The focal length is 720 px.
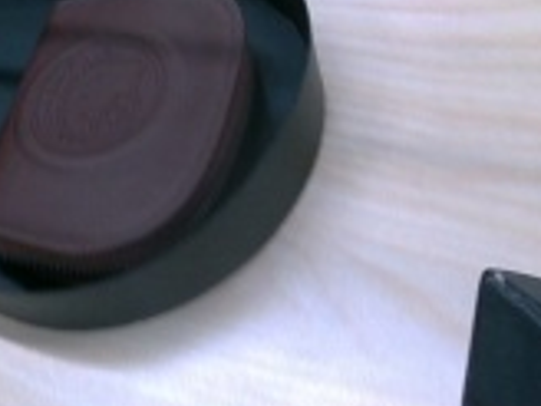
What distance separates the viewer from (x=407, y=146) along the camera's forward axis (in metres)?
0.231

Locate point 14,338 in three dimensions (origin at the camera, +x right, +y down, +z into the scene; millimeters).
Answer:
(-83, 44, 223)

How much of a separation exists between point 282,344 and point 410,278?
4.0 centimetres

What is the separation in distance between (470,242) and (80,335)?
118 mm

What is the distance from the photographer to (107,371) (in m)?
0.210

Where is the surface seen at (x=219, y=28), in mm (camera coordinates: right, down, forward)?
(-17, -55, 235)

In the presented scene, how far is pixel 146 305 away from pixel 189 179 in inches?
1.56

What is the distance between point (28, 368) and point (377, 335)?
0.108 meters

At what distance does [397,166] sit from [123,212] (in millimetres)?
84

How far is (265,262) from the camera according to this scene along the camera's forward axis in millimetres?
219

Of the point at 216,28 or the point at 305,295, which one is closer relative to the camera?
the point at 305,295

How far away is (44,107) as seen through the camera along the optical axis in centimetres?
23.4

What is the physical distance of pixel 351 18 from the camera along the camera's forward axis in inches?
10.43

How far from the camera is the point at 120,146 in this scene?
219 millimetres

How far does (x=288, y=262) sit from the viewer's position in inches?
8.57

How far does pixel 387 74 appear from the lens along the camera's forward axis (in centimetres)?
24.8

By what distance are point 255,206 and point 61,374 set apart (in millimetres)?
80

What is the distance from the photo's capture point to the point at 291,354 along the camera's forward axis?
0.664ft

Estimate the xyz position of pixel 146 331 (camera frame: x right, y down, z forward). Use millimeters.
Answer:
(-38, 39, 215)

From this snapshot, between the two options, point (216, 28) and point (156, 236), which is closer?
point (156, 236)
